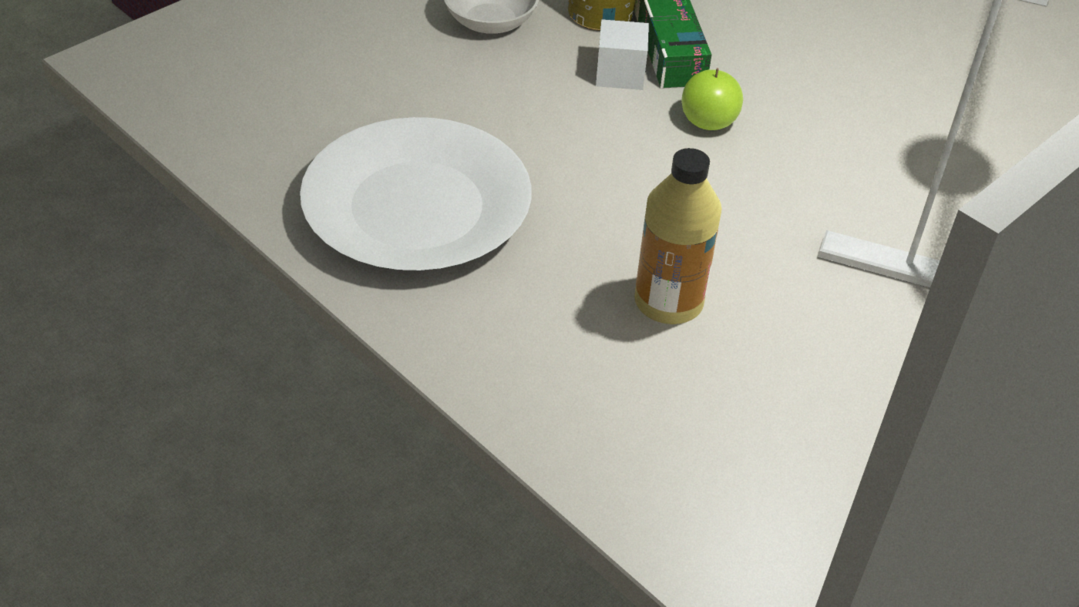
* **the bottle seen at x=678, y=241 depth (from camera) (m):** 1.09
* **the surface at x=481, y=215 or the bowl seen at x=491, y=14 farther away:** bowl seen at x=491, y=14
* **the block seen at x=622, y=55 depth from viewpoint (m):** 1.37
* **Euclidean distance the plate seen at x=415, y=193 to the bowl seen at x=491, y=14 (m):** 0.31
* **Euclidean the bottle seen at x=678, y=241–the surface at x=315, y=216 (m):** 0.34
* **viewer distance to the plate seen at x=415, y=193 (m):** 1.27
